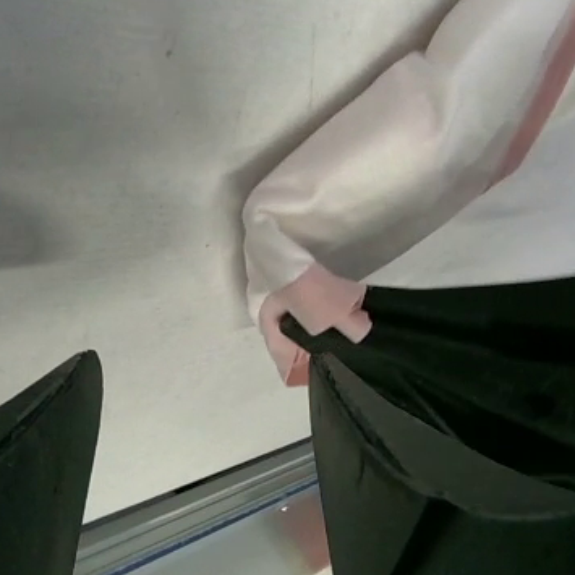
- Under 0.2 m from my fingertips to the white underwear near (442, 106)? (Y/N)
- Y
